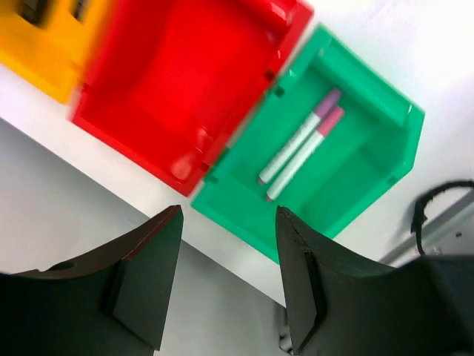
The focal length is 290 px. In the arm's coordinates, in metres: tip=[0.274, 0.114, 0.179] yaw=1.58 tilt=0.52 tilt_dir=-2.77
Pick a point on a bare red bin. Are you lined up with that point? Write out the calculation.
Bare red bin: pixel (180, 70)
Spot straight below the gripper: (264, 135)
Offset right in the image ≈ -0.084 m
Offset up in the image ≈ 0.065 m
Image right, in the arm's axes = (cos(yaw), sin(yaw)) = (cos(1.58), sin(1.58)) = (-0.009, 1.000)
Image up, in the arm's axes = (-sin(yaw), cos(yaw)) = (-1.000, -0.009)
Move = offset right * image right + offset up * image up = -0.084 * (-0.009, 1.000) + 0.065 * (-1.000, -0.009) = (-0.064, -0.085) m
Target = tip + move = (0.274, 0.114) + (-0.064, -0.085) = (0.210, 0.029) m
Distance to move = sqrt((-0.064)^2 + (-0.085)^2) = 0.106 m
Lined up (within 0.02 m)? 0.106 >= 0.02, so no
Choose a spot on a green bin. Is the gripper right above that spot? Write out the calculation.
Green bin: pixel (366, 155)
Spot straight below the gripper: (264, 135)
Offset right in the image ≈ 0.098 m
Offset up in the image ≈ -0.011 m
Image right, in the arm's axes = (cos(yaw), sin(yaw)) = (cos(1.58), sin(1.58)) = (-0.009, 1.000)
Image up, in the arm's axes = (-sin(yaw), cos(yaw)) = (-1.000, -0.009)
Move = offset right * image right + offset up * image up = 0.098 * (-0.009, 1.000) + (-0.011) * (-1.000, -0.009) = (0.010, 0.098) m
Target = tip + move = (0.274, 0.114) + (0.010, 0.098) = (0.284, 0.212) m
Distance to move = sqrt(0.010^2 + 0.098^2) = 0.099 m
Lined up (within 0.02 m)? 0.099 >= 0.02, so no
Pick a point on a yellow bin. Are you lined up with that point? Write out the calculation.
Yellow bin: pixel (47, 52)
Spot straight below the gripper: (264, 135)
Offset right in the image ≈ -0.203 m
Offset up in the image ≈ 0.083 m
Image right, in the arm's axes = (cos(yaw), sin(yaw)) = (cos(1.58), sin(1.58)) = (-0.009, 1.000)
Image up, in the arm's axes = (-sin(yaw), cos(yaw)) = (-1.000, -0.009)
Move = offset right * image right + offset up * image up = -0.203 * (-0.009, 1.000) + 0.083 * (-1.000, -0.009) = (-0.081, -0.204) m
Target = tip + move = (0.274, 0.114) + (-0.081, -0.204) = (0.193, -0.090) m
Distance to move = sqrt((-0.081)^2 + (-0.204)^2) = 0.219 m
Lined up (within 0.02 m)? 0.219 >= 0.02, so no
